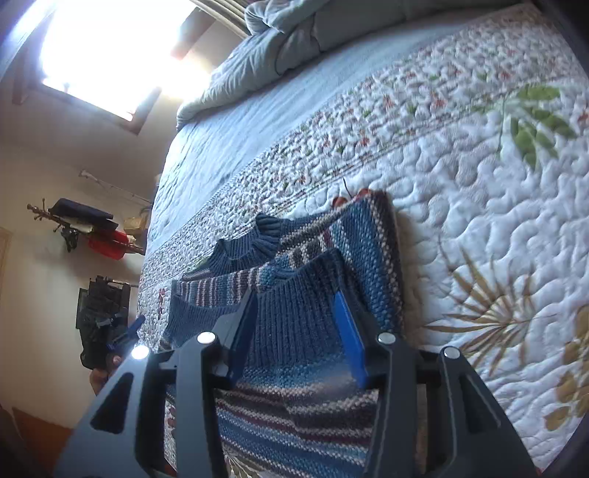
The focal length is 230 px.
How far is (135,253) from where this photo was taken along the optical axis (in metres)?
1.999

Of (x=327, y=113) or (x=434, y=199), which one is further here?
(x=327, y=113)

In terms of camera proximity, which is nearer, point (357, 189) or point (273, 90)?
point (357, 189)

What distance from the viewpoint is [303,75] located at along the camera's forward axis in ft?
1.372

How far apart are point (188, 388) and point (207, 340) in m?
0.024

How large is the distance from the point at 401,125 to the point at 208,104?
88.1cm

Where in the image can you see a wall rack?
(88,228)

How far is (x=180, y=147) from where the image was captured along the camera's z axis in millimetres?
1026

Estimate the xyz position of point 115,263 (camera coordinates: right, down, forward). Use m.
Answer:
(-1.953, 0.236, 1.868)

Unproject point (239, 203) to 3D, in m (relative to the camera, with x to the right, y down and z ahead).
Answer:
(-0.106, -0.072, 0.411)

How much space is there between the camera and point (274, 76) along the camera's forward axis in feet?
1.630

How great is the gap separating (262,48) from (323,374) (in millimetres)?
679

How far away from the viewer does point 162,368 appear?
0.210ft

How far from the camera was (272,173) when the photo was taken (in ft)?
1.178

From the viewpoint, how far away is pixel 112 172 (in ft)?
6.205

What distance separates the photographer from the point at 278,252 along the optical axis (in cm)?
27.5

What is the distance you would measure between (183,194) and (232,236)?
0.504m

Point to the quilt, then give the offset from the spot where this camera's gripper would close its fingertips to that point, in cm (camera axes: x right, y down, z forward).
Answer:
(479, 221), offset (14.0, -5.2, 0.2)

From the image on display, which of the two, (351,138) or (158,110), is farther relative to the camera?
(158,110)
